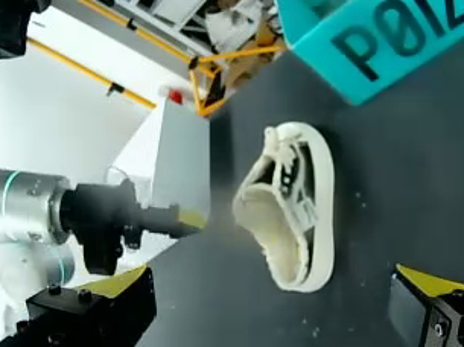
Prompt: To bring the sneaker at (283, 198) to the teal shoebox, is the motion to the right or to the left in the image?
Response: Right

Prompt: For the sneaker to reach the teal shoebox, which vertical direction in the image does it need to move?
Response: Up

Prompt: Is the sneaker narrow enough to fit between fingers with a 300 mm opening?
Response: Yes

